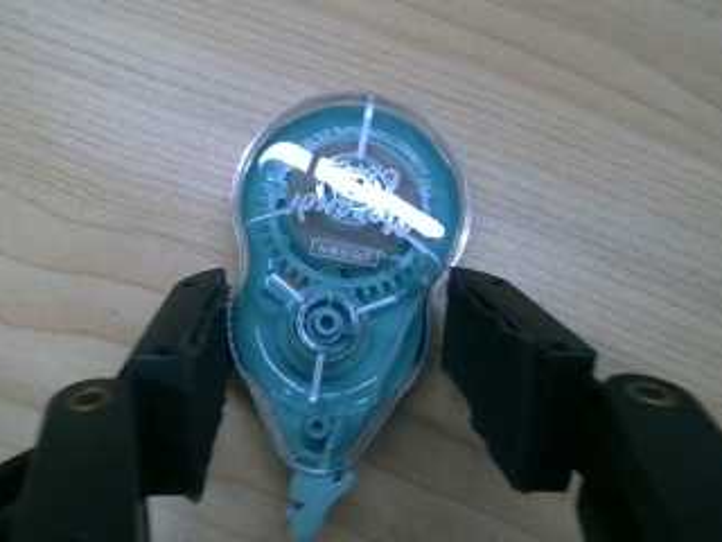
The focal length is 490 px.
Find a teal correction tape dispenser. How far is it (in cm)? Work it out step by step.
Position in the image: (348, 226)
Opposite edges: (331, 509), (359, 92)
Apparent span = sqrt((359 - 331)^2 + (509 - 92)^2) = 418 px
Actual span: about 7.9 cm
Distance = focal length * actual span / apparent span = 490 * 7.9 / 418 = 9.3 cm
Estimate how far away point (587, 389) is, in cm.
6.6
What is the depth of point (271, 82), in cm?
12.7
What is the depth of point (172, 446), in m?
0.068
